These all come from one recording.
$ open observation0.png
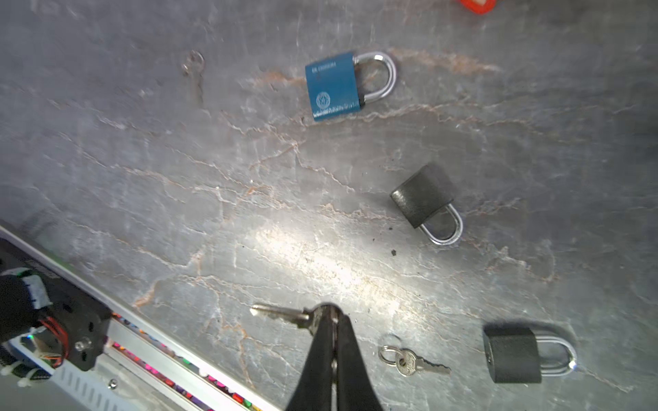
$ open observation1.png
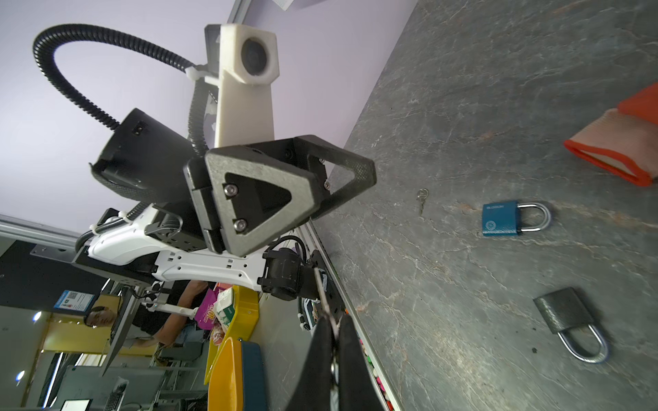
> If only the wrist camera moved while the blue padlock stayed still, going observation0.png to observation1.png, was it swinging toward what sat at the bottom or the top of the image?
the top
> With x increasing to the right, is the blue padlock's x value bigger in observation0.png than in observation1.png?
no
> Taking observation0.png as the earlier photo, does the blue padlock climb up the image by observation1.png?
no
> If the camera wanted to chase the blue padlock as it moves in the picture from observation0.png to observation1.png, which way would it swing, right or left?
right
